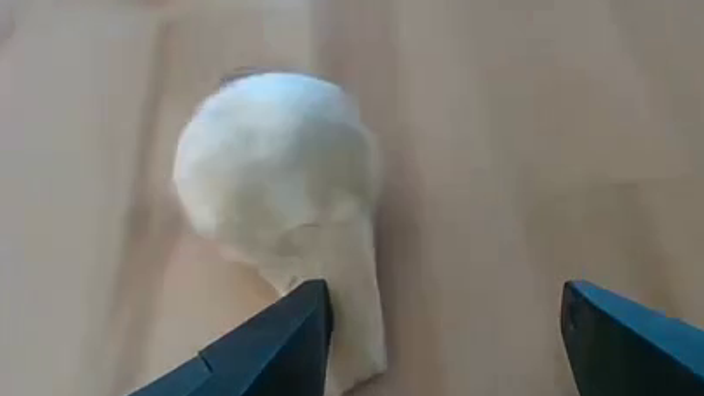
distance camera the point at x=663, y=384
6.9 centimeters

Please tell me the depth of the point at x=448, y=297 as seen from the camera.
12.0 centimeters

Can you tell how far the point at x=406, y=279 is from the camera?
12.3 centimeters

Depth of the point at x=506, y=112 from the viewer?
14.9 centimeters

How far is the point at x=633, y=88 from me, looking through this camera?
15.1 centimeters

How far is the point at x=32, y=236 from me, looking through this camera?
13.8 centimeters

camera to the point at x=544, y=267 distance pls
12.2 centimeters

